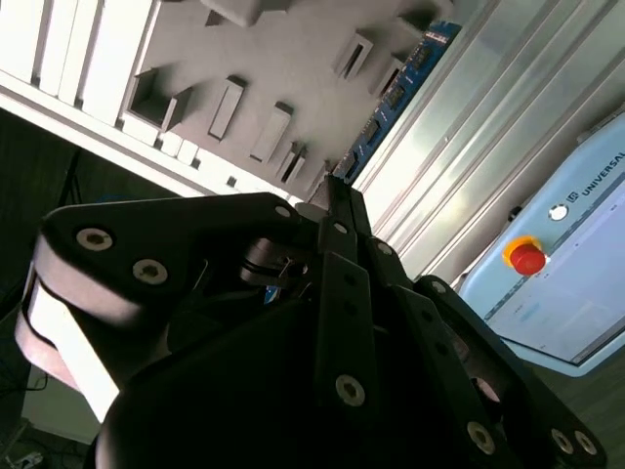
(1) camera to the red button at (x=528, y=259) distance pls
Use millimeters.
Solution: Approximately 356 millimeters.
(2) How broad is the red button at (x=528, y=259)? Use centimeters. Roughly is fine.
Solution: Approximately 3 centimeters.
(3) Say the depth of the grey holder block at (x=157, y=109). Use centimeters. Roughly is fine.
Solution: Approximately 34 centimeters.
